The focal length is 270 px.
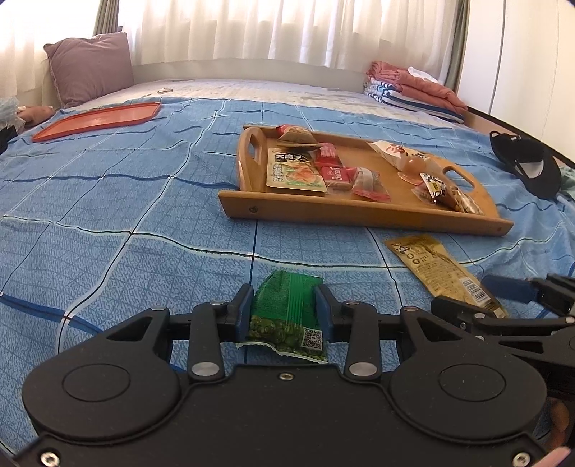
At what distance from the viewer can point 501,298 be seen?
0.575 ft

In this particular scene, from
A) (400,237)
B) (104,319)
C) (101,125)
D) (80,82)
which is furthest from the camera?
(80,82)

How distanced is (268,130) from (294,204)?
0.803 ft

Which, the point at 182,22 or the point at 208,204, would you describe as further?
the point at 182,22

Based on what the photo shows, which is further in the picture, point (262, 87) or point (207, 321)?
point (262, 87)

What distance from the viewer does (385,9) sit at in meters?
1.241

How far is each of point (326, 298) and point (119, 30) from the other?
78.12 inches

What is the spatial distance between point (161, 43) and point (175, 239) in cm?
171.4

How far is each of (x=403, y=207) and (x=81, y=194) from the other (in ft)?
1.203

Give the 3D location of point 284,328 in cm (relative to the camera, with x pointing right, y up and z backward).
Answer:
(-0.1, -5.2, -13.1)

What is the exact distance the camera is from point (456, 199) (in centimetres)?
31.1

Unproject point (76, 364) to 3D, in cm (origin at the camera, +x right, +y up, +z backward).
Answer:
(-5.6, -3.7, -4.8)

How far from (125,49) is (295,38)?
1054 mm

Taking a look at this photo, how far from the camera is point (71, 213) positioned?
8.66 inches

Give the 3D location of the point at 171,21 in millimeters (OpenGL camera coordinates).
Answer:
(-716, 1275, -1185)

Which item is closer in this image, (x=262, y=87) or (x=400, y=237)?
(x=400, y=237)

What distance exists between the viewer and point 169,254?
0.628ft

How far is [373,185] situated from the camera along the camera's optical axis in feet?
0.946

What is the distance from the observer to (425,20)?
49.29 inches

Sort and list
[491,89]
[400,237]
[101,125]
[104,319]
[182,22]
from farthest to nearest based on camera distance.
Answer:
1. [182,22]
2. [491,89]
3. [101,125]
4. [400,237]
5. [104,319]

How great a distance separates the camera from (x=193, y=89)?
1042mm

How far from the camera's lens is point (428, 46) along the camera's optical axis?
1.373m

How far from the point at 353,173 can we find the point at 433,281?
169 mm
